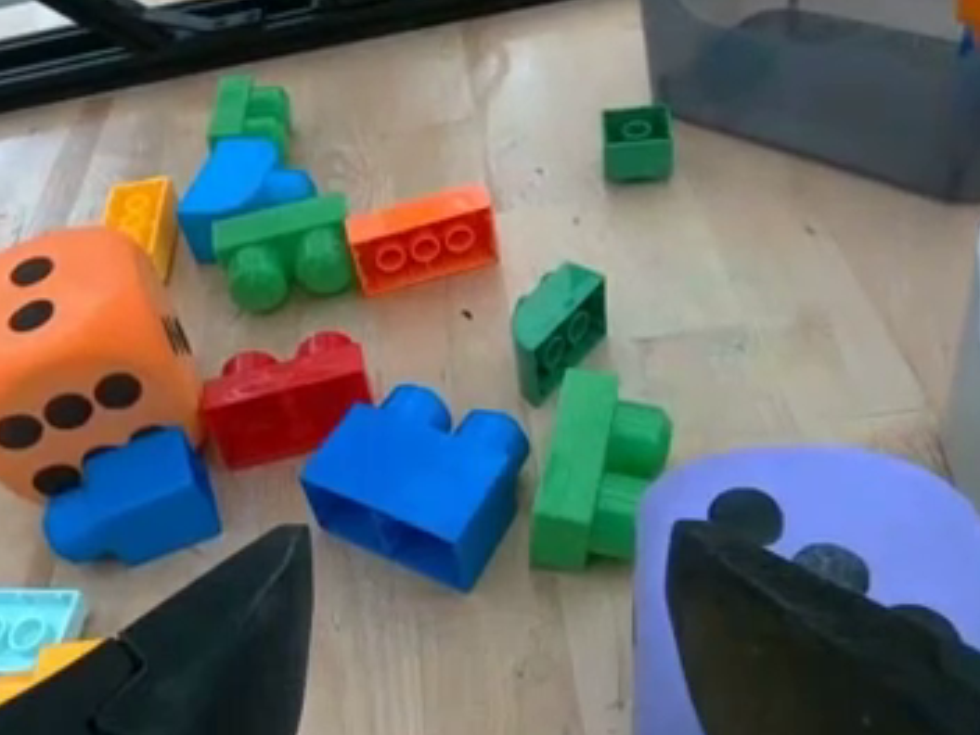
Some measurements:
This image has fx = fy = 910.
gap fingertips the purple die at pixel column 917, row 535: 14.4 cm.
